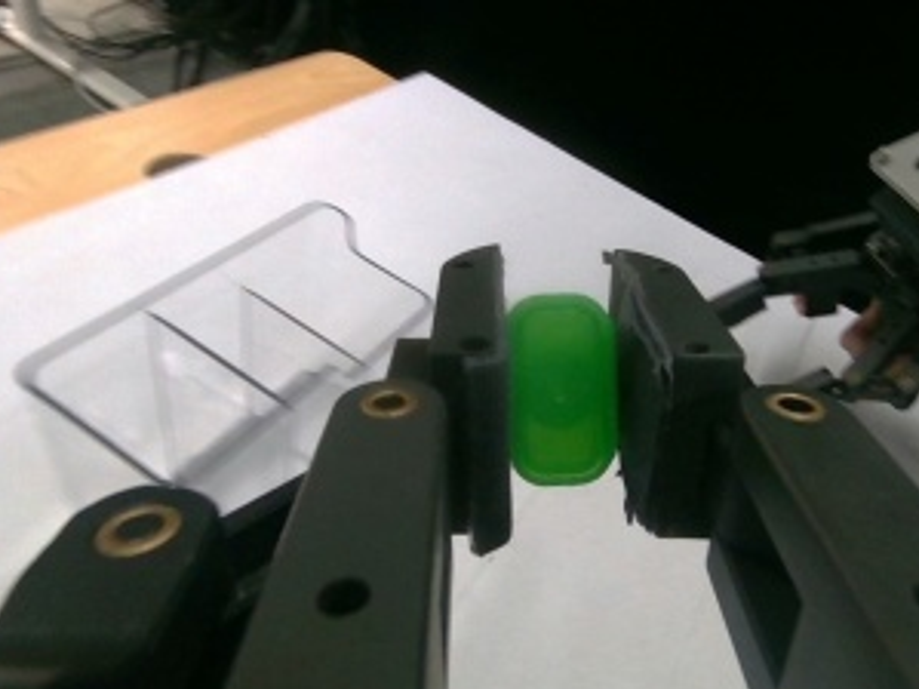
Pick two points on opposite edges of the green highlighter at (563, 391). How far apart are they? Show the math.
Physical size ~ 2.8 cm
Edges: (561, 296), (565, 483)
Size in pixels = sqrt((565 - 561)**2 + (483 - 296)**2) = 187 px
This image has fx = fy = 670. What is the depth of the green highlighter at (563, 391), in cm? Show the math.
Depth = focal length * physical size / size in pixels = 670 * 2.8 / 187 = 10.0 cm
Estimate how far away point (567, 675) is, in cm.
27.1
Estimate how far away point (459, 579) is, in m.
0.286
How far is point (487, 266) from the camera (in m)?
0.106
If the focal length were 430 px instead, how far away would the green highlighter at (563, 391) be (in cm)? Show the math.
Depth = focal length * physical size / size in pixels = 430 * 2.8 / 187 = 6.4 cm
